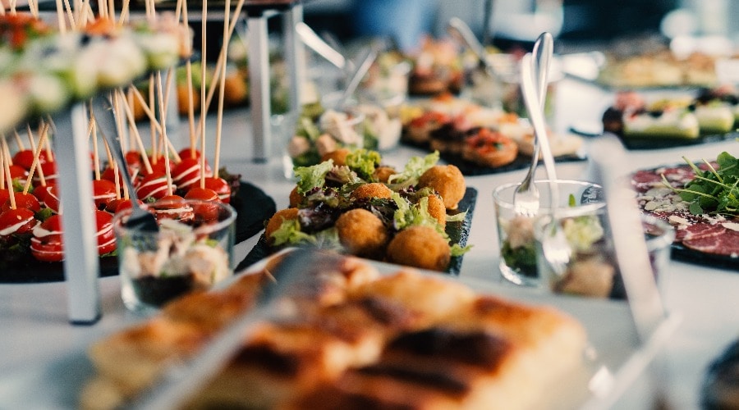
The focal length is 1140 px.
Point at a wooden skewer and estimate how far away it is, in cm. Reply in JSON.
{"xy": [163, 134], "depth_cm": 80.6}
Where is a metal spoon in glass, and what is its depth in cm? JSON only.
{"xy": [553, 228], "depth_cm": 63.9}
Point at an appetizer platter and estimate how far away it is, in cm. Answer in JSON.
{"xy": [377, 211], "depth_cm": 74.9}
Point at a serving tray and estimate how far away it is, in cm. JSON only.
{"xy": [452, 231], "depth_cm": 79.6}
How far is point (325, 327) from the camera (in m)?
0.563
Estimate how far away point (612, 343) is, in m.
0.599
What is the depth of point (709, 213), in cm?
80.4
